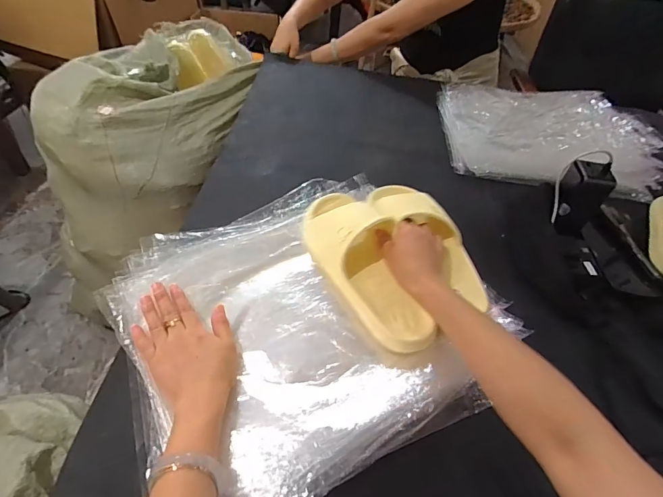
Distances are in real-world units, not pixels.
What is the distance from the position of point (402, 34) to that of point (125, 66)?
0.730 metres

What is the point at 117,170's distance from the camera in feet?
3.050

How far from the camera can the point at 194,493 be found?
1.044 feet

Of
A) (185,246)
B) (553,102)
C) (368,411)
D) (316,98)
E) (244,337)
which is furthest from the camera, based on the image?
(553,102)

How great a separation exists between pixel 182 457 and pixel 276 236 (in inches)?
11.76

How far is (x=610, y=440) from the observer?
30.8 cm

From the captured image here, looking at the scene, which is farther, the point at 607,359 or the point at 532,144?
the point at 532,144

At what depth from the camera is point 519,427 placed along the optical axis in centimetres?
36.0

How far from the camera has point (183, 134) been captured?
0.951 meters

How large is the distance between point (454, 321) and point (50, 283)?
1523mm

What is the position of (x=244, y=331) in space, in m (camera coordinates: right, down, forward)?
(-0.105, 0.100, 0.469)

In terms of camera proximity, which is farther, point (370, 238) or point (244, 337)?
point (370, 238)

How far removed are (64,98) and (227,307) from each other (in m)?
0.759

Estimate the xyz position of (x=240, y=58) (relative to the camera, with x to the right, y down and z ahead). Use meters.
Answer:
(-0.292, -0.612, 1.254)

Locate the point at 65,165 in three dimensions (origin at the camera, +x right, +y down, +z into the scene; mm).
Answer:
(-628, -195, 918)

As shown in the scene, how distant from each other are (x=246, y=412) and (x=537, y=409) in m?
0.277

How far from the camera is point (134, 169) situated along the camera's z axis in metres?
0.933

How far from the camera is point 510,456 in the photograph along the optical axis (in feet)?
1.243

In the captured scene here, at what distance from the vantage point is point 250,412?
15.76 inches

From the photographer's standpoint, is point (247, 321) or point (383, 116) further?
point (383, 116)

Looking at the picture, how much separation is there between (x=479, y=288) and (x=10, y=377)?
1.377m

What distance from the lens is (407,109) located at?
0.848m

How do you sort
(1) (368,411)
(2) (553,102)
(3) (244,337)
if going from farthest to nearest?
(2) (553,102)
(3) (244,337)
(1) (368,411)
